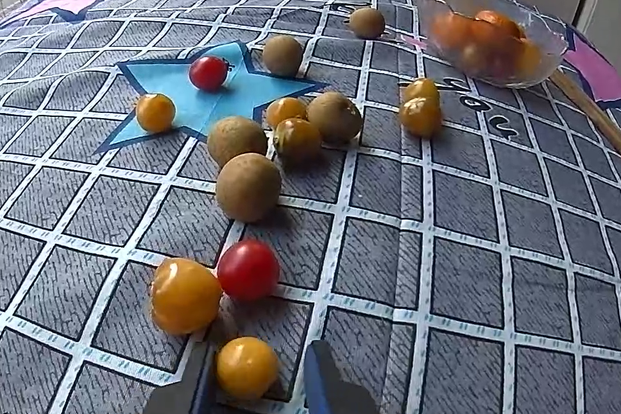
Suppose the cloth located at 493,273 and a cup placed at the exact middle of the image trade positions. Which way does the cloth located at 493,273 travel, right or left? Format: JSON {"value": "left"}
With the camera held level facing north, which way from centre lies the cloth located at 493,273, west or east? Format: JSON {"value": "east"}
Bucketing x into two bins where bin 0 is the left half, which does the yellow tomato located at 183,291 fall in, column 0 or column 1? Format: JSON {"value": "column 0"}
